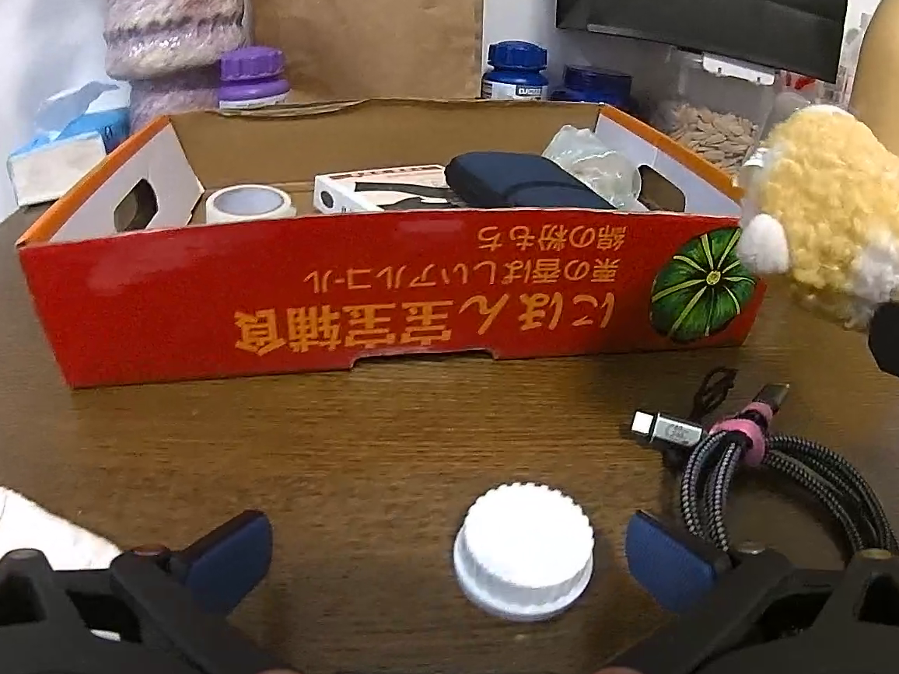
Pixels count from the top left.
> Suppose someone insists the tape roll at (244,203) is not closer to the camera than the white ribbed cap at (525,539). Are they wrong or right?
Right.
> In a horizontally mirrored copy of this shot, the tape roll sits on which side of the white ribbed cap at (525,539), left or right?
Right.
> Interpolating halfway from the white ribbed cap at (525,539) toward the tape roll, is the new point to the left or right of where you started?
Left.
